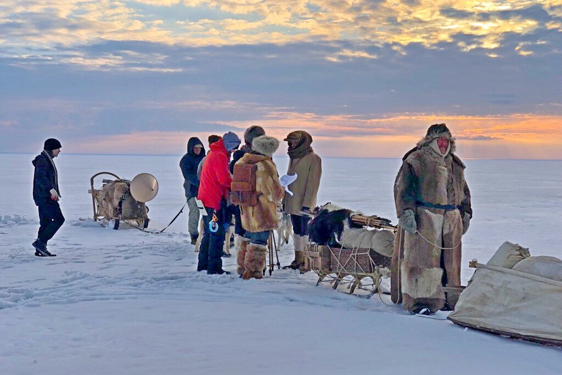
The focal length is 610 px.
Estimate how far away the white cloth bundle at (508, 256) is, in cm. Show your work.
Edge pixels: (486, 264), (530, 255)
True size ~ 39.4 cm
Size in the image = sqrt((530 - 486)**2 + (264 - 255)**2) = 45 px
Distance = focal length * true size / size in the image = 610 * 39.4 / 45 = 534.1 cm
